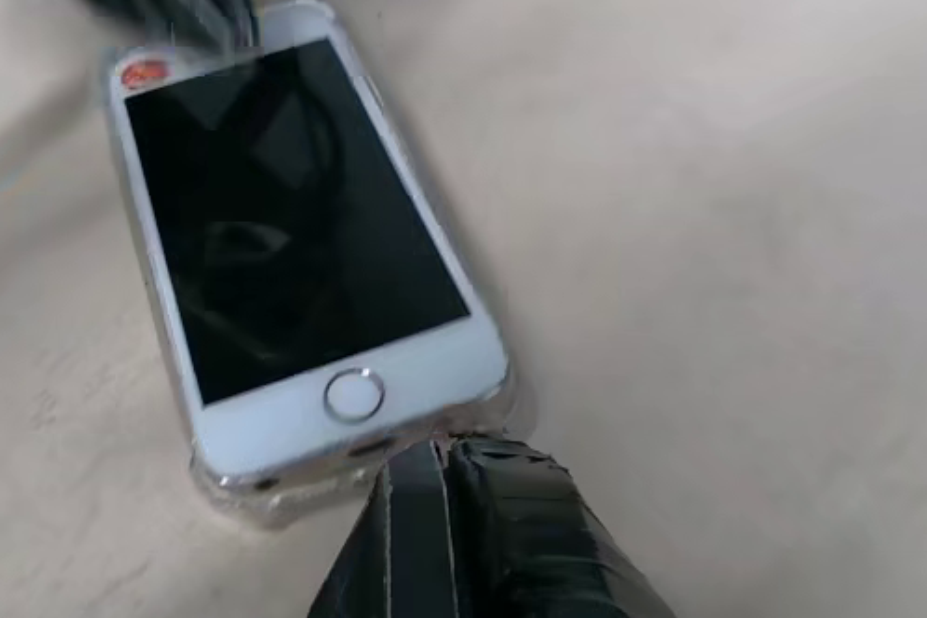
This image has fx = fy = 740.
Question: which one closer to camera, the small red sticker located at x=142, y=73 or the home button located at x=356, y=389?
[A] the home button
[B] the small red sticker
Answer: [A] the home button

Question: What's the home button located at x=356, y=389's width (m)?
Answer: 0.010 meters

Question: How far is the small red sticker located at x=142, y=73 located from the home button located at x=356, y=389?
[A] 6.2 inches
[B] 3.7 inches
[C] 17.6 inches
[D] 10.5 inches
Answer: [B] 3.7 inches

